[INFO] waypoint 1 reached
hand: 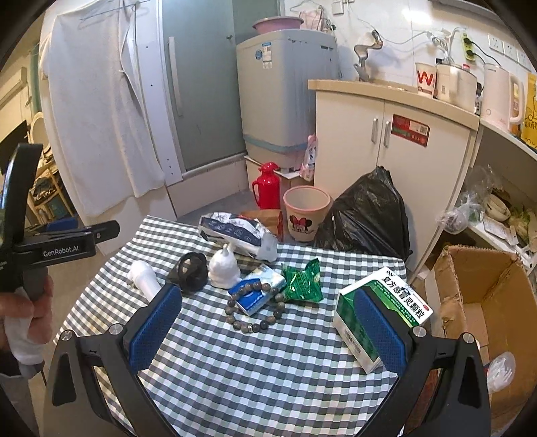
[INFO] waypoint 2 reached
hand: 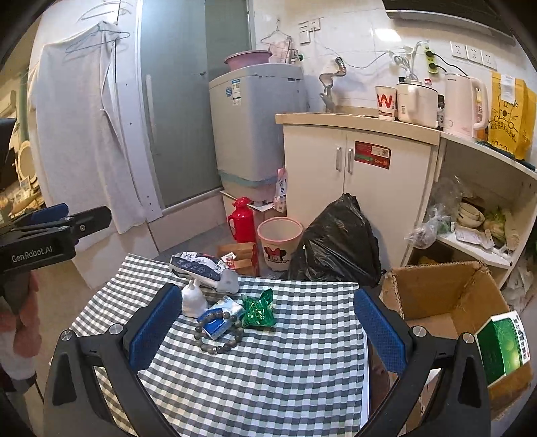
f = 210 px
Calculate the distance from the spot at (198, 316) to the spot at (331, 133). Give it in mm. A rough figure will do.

779 mm

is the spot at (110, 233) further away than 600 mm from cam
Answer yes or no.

yes

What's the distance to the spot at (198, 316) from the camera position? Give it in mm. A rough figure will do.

333 mm

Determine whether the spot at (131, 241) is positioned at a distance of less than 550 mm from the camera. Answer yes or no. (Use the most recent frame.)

no

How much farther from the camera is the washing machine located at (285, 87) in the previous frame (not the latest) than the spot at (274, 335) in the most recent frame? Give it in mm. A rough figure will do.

521 mm

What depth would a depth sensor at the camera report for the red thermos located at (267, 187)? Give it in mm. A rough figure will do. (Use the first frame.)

1065 mm

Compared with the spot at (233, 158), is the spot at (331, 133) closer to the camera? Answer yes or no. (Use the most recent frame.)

yes

